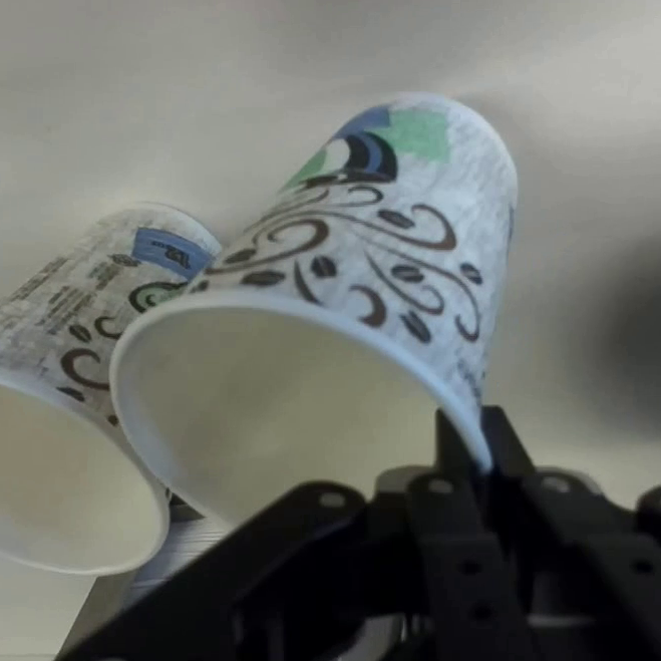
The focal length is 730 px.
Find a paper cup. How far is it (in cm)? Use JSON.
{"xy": [285, 374], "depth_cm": 20.1}
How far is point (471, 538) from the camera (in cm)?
10.4
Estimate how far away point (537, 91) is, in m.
0.225
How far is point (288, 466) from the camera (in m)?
0.199
